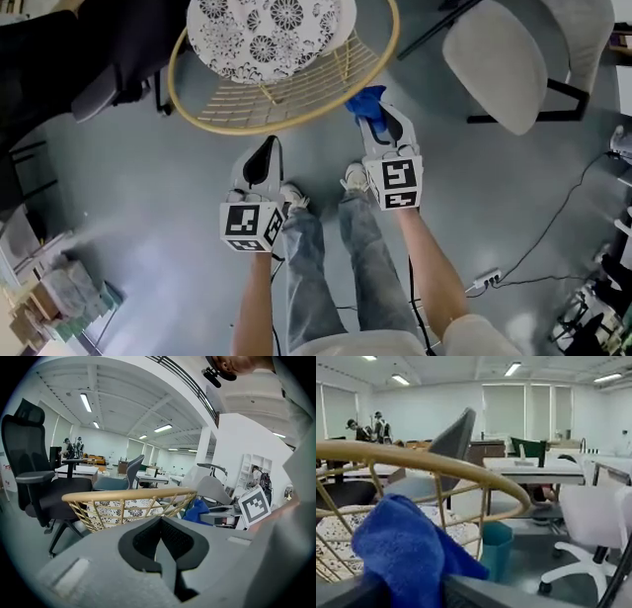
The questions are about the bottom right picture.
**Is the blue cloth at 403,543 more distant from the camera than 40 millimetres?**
yes

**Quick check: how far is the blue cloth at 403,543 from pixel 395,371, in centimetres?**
Straight line: 570 centimetres.

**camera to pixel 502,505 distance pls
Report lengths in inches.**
Approximately 58 inches.

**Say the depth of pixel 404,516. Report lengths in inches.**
Close to 4 inches.

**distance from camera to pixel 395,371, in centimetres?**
Close to 438 centimetres.

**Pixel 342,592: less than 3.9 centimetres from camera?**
no

